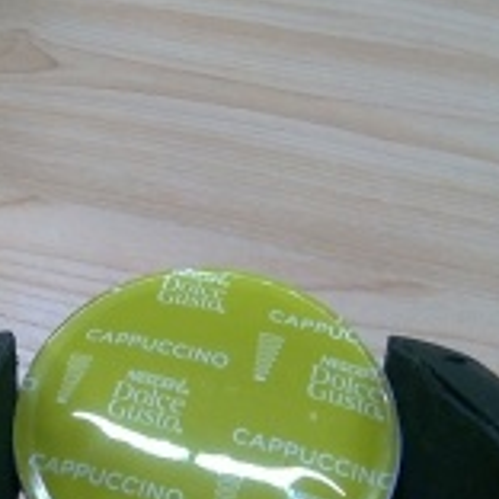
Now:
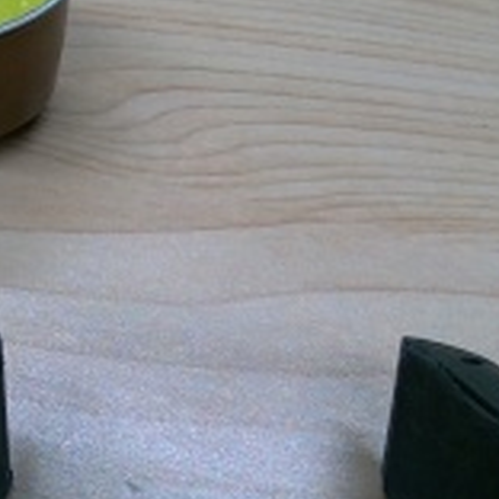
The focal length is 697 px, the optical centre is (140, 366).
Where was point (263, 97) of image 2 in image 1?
out of view
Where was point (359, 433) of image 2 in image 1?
out of view
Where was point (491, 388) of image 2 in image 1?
on the gripper
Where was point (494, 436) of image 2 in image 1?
on the gripper
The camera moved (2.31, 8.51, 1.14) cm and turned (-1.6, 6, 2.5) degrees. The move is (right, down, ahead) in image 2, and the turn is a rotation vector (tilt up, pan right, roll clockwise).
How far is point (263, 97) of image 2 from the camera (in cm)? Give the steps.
Same point in image 1: out of view, so can't triangulate
Estimated depth: about 14.7 cm
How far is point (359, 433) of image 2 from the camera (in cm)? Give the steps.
Same point in image 1: out of view, so can't triangulate
Estimated depth: about 11.0 cm
